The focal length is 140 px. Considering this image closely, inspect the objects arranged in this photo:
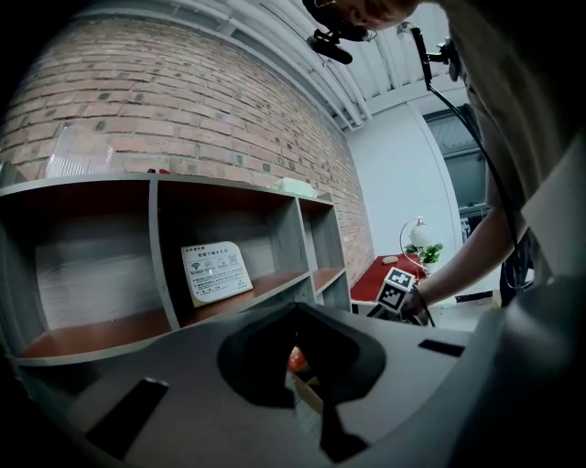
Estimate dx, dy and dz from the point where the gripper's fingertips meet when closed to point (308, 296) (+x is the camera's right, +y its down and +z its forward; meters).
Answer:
(0.032, 0.118, 0.262)

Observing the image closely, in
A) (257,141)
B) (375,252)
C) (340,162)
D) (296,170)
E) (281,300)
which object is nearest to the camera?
(281,300)

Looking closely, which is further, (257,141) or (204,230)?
(257,141)

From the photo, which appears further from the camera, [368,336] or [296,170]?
[296,170]

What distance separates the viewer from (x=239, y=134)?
0.42 m

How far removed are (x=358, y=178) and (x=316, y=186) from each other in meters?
1.39

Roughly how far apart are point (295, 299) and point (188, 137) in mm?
579

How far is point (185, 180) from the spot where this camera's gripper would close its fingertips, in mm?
226

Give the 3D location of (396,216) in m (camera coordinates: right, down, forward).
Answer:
(1.343, -0.266, 1.554)

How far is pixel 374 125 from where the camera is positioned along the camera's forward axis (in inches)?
61.74

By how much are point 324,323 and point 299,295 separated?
1.125ft

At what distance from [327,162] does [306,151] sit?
29.6 centimetres

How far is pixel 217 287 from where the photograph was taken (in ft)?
0.77

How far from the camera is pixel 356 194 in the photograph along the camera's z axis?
150.7 cm

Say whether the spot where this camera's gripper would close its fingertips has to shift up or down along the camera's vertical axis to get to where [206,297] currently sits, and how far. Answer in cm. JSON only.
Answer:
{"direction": "down", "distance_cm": 5.8}

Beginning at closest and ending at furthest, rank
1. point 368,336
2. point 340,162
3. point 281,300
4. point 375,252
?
point 368,336
point 281,300
point 340,162
point 375,252

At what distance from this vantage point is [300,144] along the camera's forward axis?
73.2 cm

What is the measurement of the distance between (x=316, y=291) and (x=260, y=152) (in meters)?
0.54

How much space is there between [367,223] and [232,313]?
73.84 inches

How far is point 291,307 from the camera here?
3.86 inches

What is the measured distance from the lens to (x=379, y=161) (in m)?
1.62

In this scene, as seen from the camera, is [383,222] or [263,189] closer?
[263,189]

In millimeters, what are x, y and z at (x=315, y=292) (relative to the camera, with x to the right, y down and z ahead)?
(59, 155, 366)

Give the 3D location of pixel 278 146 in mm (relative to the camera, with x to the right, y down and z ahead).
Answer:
(-72, -421, 576)

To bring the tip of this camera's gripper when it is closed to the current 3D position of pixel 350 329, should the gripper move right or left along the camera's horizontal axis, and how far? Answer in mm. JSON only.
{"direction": "right", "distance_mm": 20}

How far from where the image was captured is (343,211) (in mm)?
1060

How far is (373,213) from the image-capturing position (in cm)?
175.1
